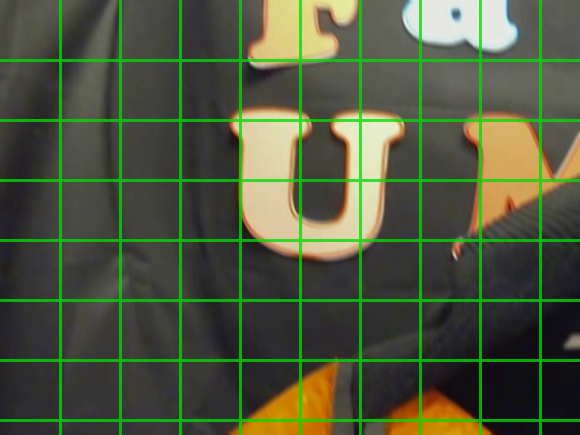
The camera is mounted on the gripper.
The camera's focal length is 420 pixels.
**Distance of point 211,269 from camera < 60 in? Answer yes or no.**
Yes.

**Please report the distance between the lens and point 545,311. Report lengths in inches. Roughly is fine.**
4

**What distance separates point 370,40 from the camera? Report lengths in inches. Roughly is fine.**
28

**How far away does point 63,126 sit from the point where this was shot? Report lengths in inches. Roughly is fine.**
27

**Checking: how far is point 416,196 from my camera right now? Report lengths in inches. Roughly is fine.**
29

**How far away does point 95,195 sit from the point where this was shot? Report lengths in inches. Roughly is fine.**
30

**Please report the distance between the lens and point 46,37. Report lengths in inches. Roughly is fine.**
25

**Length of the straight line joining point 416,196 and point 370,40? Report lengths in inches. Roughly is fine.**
14

